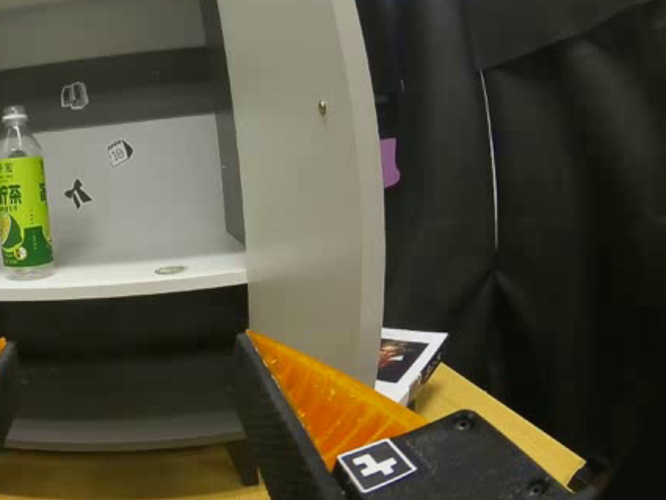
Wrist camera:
The camera sees pixel (185, 491) at a depth of 0.512 m.
Between pixel (88, 282) and pixel (176, 461), the nearer to the camera turns out to be pixel (88, 282).
In this image, the depth of pixel (417, 278) is roughly 1.197 m.
The distance separating pixel (416, 28) and pixel (185, 491) is roughly 1.144 m.
The range from the camera to pixel (148, 65) is 0.663 m.
Of the two, pixel (416, 28) and pixel (329, 391), the farther is pixel (416, 28).
